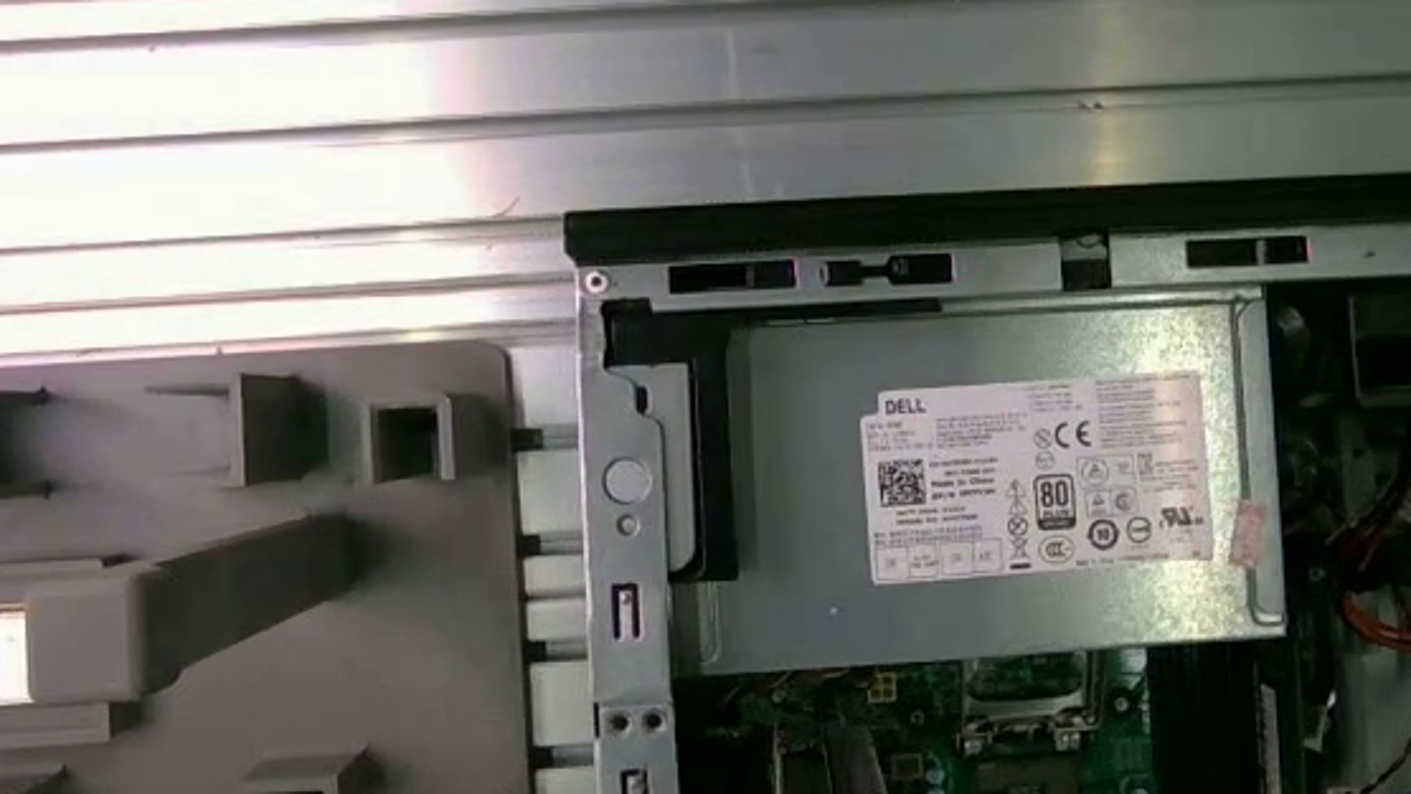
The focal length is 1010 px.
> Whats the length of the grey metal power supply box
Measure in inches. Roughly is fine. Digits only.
5
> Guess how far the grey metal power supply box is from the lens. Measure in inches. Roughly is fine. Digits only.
9
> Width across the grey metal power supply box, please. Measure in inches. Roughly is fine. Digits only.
3
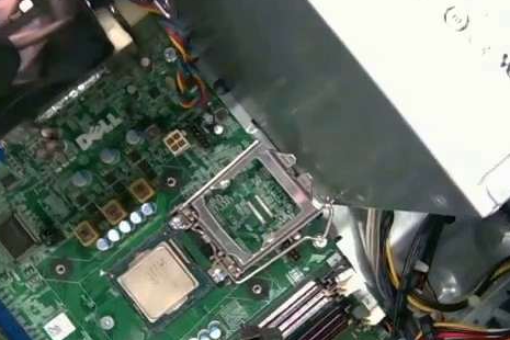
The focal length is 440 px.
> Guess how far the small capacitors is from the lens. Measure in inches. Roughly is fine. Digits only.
9
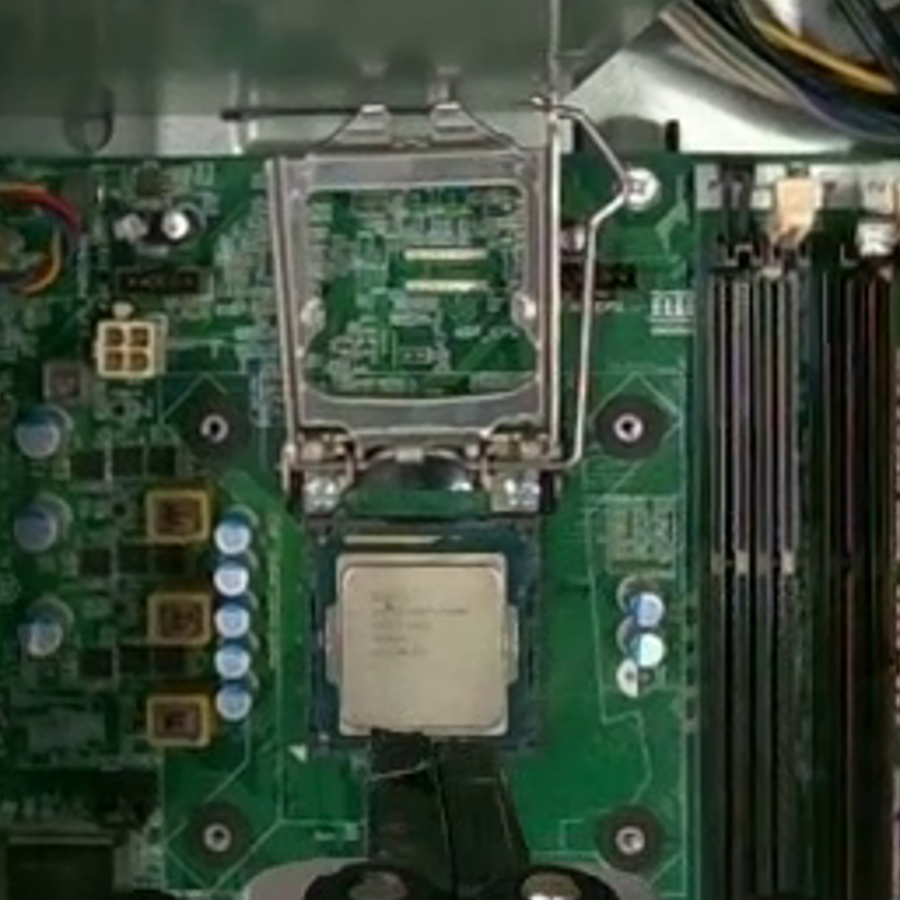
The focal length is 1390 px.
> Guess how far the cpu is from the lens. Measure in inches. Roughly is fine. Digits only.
10
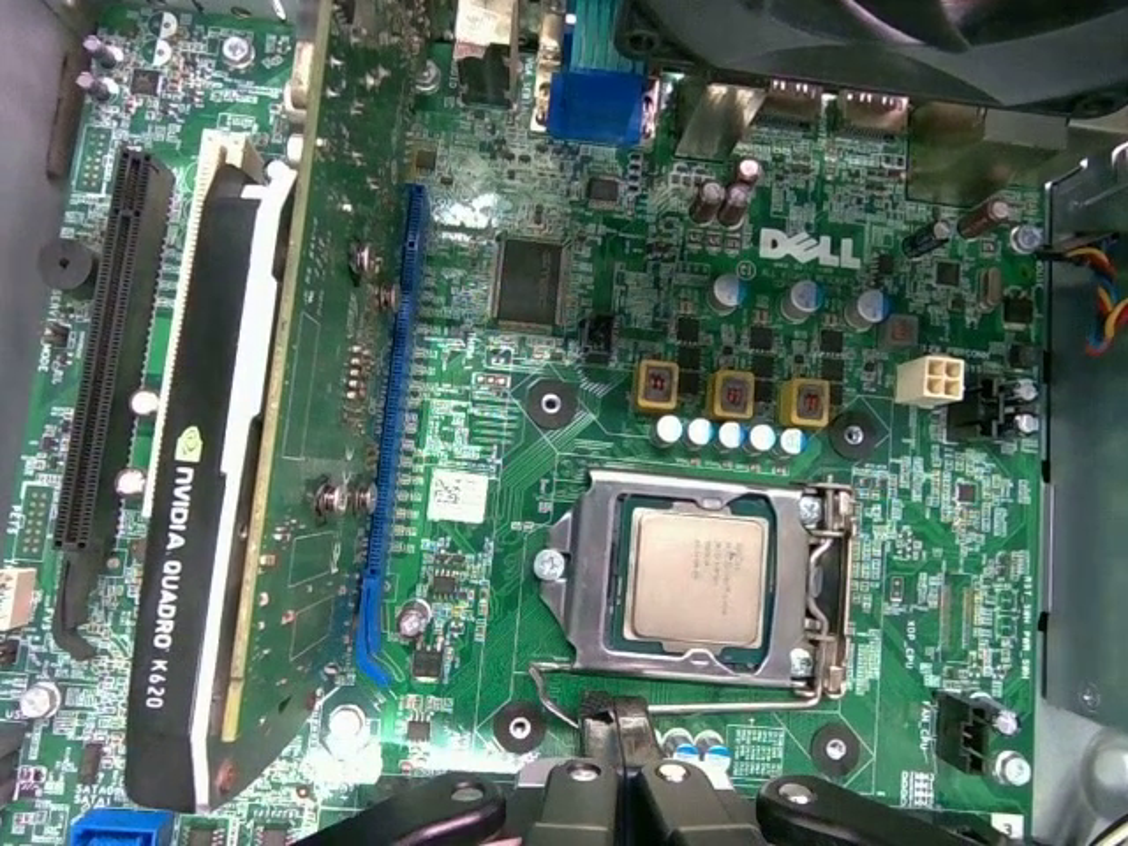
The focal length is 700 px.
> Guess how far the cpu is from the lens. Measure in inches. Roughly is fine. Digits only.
6
